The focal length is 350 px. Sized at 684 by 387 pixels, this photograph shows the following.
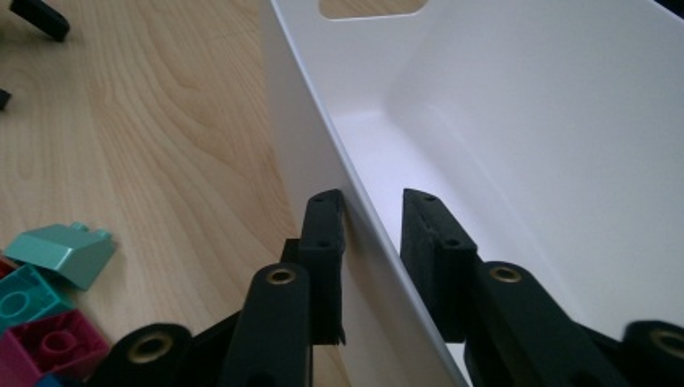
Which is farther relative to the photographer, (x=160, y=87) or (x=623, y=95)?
(x=160, y=87)

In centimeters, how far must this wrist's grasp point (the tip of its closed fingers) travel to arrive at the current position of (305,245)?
4.2

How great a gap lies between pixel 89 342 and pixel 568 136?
0.983ft

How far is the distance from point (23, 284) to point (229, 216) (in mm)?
112

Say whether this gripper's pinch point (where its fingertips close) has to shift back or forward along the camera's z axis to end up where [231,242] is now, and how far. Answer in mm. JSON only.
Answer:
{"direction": "forward", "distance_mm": 118}

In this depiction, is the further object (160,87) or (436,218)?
(160,87)

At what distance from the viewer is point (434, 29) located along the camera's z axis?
27.1 cm

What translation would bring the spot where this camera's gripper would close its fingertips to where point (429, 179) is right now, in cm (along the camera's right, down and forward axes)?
(6.0, -1.7, 16.0)

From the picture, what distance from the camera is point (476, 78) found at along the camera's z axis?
0.874 feet

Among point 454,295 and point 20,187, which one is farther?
point 20,187

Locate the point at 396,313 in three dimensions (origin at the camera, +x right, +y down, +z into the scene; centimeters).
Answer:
(1.3, 2.9, 8.3)

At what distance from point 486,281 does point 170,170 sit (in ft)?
0.81

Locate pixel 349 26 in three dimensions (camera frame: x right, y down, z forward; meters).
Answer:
(0.006, -0.120, 0.251)

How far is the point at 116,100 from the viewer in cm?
28.9

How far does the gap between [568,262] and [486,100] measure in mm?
127

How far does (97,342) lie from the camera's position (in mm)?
179

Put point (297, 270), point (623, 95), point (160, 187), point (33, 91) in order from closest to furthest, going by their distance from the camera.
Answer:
1. point (297, 270)
2. point (623, 95)
3. point (160, 187)
4. point (33, 91)

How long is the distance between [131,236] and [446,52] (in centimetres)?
26.2

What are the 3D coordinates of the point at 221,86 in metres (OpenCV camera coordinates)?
(-0.107, -0.096, 0.313)

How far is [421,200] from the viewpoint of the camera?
0.09 metres

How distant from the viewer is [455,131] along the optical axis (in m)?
0.28

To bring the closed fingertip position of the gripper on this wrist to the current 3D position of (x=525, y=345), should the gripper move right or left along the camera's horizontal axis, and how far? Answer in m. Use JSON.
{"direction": "right", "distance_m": 0.019}

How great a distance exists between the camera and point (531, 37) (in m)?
0.23

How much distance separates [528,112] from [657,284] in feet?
0.41

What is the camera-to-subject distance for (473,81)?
0.27 metres

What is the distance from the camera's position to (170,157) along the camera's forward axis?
0.26 meters

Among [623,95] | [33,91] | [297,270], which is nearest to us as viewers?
[297,270]
